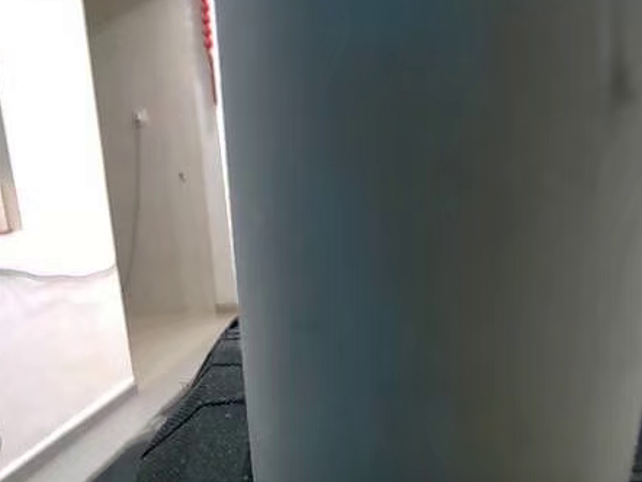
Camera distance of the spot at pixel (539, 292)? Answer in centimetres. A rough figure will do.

5 cm

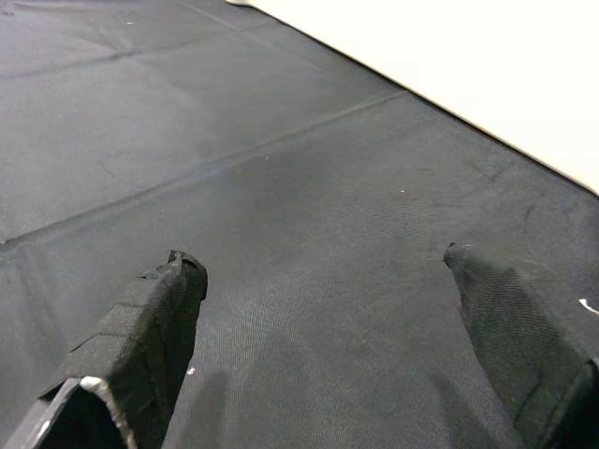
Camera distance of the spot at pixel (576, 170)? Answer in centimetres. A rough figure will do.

22 cm

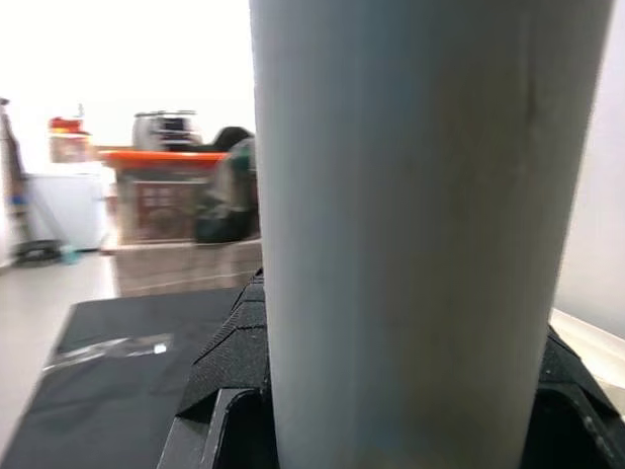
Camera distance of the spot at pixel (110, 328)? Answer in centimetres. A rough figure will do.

62 cm

